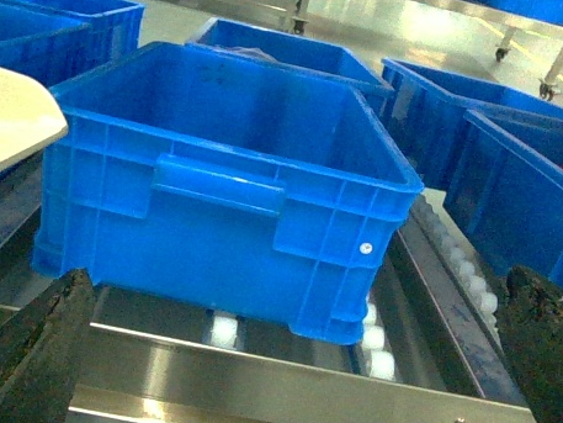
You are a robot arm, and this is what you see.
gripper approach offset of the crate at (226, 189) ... 237 mm
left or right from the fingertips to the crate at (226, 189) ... left
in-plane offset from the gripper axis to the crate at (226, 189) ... left: 26 mm, then down: 126 mm
